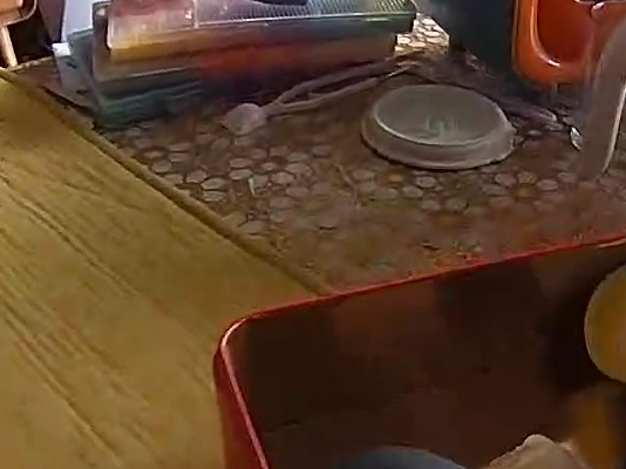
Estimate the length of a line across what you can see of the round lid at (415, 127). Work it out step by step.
Actual size ≈ 8.4 cm
Opposite edges: (360, 127), (514, 127)
Size in the image = 514 − 360 = 154 px
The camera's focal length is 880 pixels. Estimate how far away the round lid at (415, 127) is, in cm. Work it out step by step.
Distance = focal length × actual size / size in the image = 880 × 8.4 / 154 = 48.0 cm
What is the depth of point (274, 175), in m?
0.442
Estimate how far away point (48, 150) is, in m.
0.446
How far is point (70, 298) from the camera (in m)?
0.354
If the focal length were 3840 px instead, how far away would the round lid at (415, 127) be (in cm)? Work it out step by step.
Distance = focal length × actual size / size in the image = 3840 × 8.4 / 154 = 209.5 cm
